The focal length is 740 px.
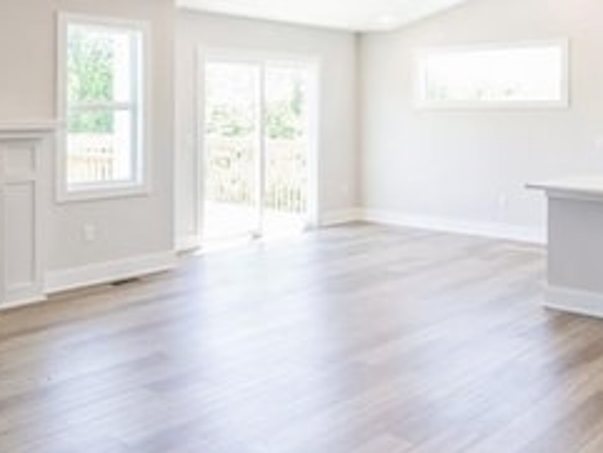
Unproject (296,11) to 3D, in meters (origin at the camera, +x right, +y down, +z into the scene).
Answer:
(-0.05, -2.35, 7.81)

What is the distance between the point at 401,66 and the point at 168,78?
3464mm

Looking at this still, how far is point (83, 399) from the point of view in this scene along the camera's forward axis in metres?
3.75

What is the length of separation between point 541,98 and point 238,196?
3434 mm

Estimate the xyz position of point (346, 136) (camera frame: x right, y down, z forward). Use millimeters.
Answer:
(572, -1172, 9305)

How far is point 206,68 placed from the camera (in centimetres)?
760

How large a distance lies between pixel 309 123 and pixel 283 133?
41cm

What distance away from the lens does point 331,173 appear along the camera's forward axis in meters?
9.19

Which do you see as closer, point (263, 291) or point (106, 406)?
point (106, 406)

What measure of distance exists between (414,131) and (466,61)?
106 centimetres

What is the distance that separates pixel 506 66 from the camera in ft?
26.4

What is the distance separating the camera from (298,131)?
28.9 feet

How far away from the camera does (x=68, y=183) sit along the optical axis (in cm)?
606

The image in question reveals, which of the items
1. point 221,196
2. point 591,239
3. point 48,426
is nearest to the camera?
point 48,426

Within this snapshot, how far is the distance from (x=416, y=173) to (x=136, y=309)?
4.54 meters

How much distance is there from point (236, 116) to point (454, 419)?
523cm

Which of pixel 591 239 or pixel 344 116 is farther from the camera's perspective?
pixel 344 116

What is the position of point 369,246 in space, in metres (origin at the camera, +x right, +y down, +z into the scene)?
(0.70, 0.17, 7.73)

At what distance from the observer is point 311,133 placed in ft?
29.2

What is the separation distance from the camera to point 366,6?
7.87 meters

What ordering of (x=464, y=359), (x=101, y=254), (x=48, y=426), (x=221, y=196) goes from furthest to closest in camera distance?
(x=221, y=196)
(x=101, y=254)
(x=464, y=359)
(x=48, y=426)

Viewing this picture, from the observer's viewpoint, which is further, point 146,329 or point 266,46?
point 266,46

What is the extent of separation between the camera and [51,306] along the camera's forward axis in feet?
18.1
